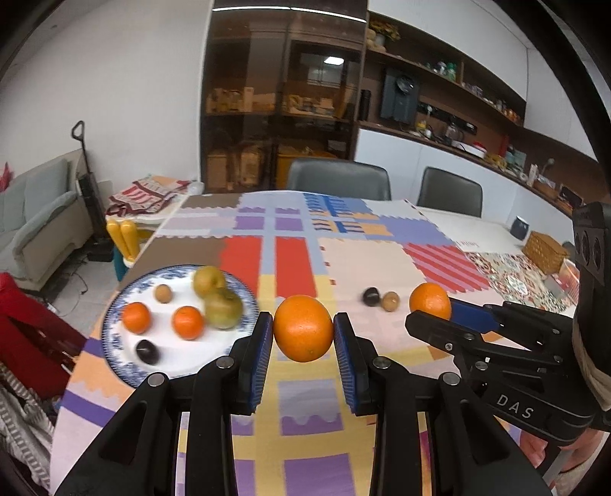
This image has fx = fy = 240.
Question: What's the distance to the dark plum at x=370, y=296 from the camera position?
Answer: approximately 32.1 centimetres

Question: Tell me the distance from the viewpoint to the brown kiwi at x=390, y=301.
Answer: approximately 31.1 centimetres

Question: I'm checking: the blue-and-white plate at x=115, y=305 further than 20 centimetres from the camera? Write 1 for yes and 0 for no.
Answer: 1

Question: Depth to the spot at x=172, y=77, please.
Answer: approximately 100.8 centimetres

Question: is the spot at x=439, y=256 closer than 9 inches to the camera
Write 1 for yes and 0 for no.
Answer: 0

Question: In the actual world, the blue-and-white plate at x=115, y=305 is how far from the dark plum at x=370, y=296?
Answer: approximately 36.6 centimetres

